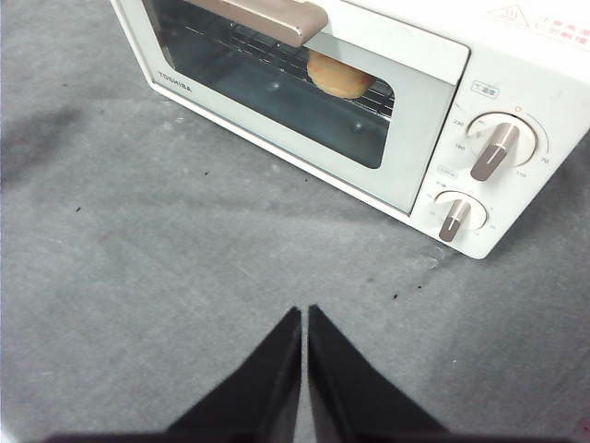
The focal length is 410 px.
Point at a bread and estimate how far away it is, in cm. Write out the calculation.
Pixel: (337, 77)
Edges: (307, 66), (365, 91)
Apparent size = √((365 − 307)² + (91 − 66)²) = 63 px
Physical size ≈ 4.9 cm
Distance = focal length × physical size ÷ apparent size = 410 × 4.9 ÷ 63 = 31.9 cm
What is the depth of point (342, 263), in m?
0.361
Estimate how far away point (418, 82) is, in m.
0.234
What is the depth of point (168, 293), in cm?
35.1
